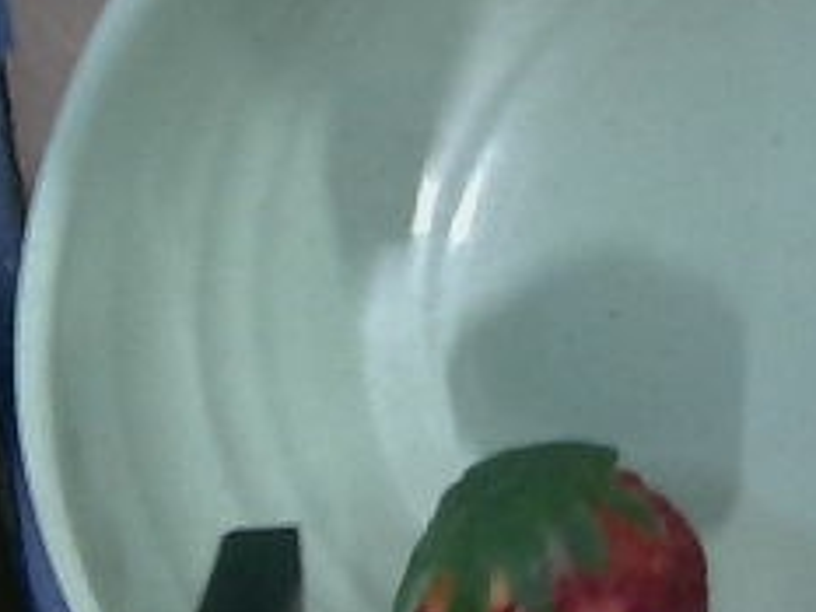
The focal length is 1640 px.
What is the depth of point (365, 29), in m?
0.147
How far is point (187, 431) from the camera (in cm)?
16.7
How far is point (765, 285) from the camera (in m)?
0.170
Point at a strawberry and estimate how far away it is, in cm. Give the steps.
Position in the image: (555, 578)
Opposite edges: (393, 611), (705, 594)
Size in pixels = √((705 - 393)² + (611 - 594)²) = 312 px
Real size ≈ 3.5 cm
Depth = focal length × real size / size in pixels = 1640 × 3.5 / 312 = 18.4 cm
